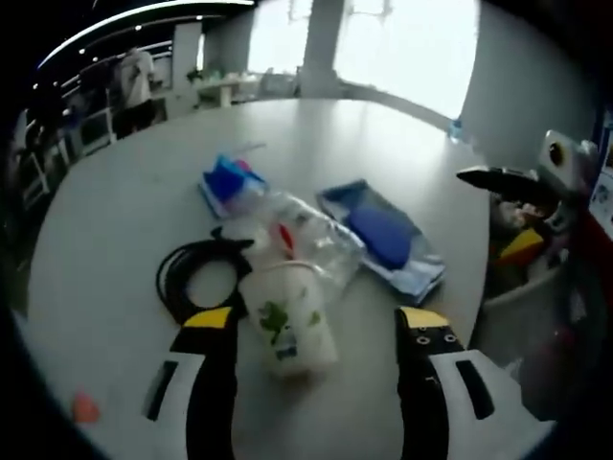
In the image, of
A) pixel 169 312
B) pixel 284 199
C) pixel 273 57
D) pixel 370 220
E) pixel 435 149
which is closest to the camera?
pixel 169 312

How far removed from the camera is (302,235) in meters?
0.210

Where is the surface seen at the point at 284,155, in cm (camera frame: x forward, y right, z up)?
(44.7, -6.8, 16.1)

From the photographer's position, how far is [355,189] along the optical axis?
13.05 inches

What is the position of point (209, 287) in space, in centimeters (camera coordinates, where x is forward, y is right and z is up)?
(19.3, -11.4, -6.8)

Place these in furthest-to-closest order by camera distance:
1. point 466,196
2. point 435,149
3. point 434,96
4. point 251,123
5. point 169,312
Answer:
point 434,96 > point 435,149 > point 251,123 > point 466,196 > point 169,312

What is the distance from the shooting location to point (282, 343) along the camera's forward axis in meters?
0.122

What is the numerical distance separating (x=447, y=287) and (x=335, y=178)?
0.933 feet

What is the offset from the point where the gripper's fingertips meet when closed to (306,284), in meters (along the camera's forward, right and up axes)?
(0.027, -0.003, 0.006)

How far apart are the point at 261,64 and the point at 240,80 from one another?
1092 mm

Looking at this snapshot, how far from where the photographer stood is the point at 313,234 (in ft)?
0.699

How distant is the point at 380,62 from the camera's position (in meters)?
1.766

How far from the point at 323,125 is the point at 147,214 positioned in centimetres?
64.6

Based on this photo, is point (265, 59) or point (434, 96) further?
point (265, 59)

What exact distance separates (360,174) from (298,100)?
3.362 ft

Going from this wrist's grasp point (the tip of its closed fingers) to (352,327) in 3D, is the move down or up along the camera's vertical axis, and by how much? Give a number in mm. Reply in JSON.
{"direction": "down", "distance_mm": 52}

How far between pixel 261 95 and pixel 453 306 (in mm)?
2677

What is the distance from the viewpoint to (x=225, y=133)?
53.6cm

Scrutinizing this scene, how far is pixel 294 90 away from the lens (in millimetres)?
2149

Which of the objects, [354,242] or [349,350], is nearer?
[349,350]

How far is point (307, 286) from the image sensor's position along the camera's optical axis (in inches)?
5.96

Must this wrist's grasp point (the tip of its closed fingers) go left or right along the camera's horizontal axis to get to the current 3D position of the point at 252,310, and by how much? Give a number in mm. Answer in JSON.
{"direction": "left", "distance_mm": 45}

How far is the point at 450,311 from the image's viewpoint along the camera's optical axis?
20.2 centimetres

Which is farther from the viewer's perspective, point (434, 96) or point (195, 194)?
point (434, 96)

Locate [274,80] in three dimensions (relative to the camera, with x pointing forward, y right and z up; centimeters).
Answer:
(204.4, -50.3, 182.1)

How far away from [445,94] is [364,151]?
192.1 cm

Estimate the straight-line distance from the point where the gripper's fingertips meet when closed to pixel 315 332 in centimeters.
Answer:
2.5
